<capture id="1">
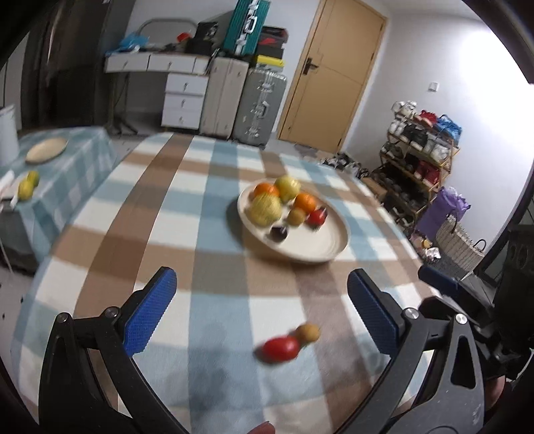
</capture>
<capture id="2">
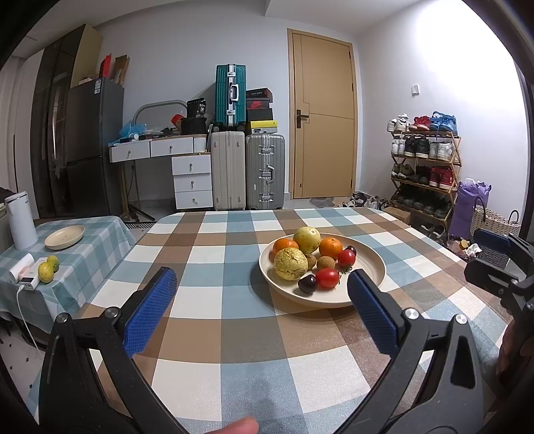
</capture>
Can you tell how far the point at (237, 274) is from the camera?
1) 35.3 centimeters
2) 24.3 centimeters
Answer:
1
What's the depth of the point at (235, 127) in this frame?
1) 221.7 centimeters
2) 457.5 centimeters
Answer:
1
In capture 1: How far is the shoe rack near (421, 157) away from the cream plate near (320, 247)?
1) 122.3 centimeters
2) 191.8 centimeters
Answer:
2
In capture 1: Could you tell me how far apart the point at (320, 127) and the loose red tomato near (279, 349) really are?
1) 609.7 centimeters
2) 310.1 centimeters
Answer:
2
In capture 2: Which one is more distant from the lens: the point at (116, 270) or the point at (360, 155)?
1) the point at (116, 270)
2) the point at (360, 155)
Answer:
2
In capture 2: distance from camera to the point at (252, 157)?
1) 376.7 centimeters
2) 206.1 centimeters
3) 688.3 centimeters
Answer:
2
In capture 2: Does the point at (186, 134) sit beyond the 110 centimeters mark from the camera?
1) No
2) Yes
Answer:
2
